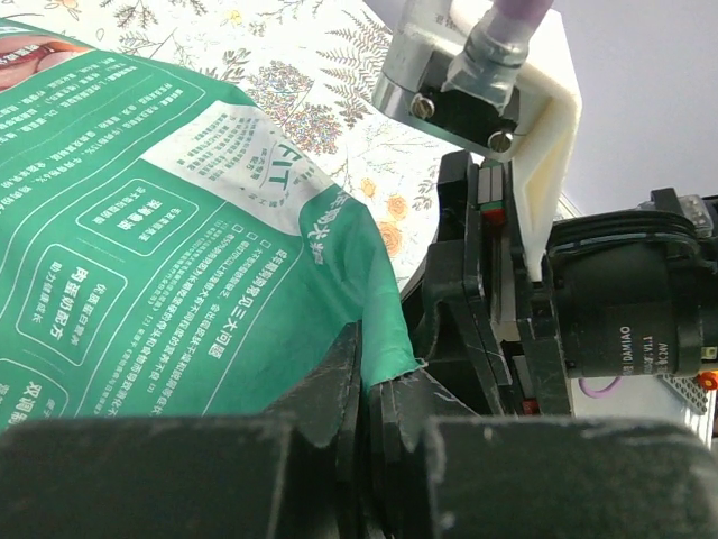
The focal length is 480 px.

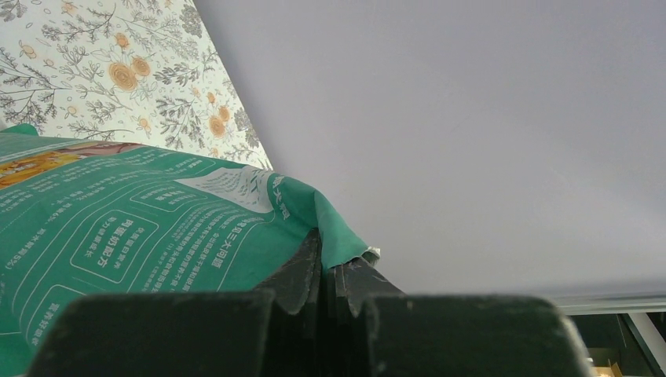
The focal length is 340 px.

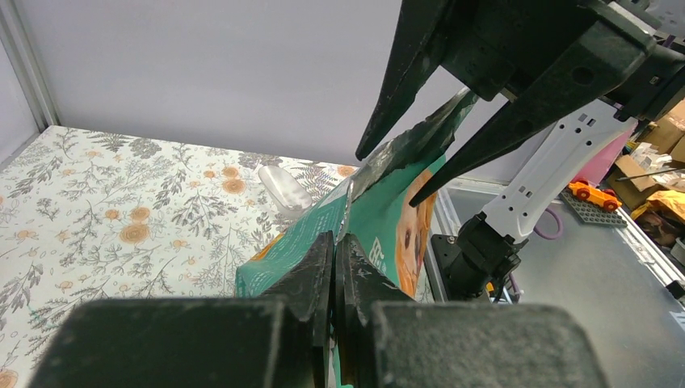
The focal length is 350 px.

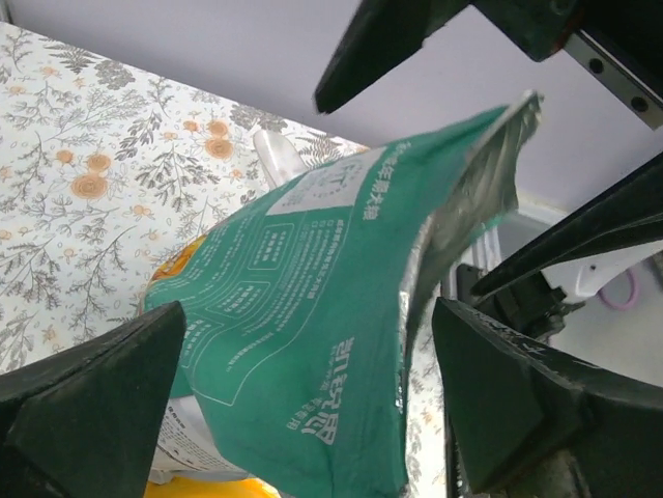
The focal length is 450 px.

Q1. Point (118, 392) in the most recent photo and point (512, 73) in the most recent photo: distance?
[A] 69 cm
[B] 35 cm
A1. A

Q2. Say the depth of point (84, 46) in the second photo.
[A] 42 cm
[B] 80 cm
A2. A

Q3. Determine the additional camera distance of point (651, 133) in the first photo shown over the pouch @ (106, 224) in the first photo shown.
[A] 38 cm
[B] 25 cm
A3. A

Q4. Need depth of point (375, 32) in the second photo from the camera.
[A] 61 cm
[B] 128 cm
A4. A

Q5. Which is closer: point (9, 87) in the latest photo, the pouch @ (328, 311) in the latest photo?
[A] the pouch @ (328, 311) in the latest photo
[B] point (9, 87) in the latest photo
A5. A

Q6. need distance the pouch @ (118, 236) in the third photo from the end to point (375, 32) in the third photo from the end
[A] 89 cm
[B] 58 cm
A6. B

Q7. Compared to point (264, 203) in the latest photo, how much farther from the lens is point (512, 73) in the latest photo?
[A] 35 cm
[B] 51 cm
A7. A

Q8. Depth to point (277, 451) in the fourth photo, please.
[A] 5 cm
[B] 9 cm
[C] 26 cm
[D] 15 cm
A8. D

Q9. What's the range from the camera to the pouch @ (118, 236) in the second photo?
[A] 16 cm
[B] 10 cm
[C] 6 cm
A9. A

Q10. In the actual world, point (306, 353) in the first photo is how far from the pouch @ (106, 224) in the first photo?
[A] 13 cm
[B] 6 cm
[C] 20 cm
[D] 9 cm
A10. D

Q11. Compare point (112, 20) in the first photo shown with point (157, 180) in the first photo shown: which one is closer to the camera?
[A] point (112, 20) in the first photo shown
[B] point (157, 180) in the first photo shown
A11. B

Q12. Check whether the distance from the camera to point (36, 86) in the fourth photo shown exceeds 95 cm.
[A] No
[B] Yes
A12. A

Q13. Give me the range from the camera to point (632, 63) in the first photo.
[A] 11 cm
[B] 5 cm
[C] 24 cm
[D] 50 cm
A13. D

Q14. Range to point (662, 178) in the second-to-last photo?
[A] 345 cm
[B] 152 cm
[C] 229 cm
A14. C

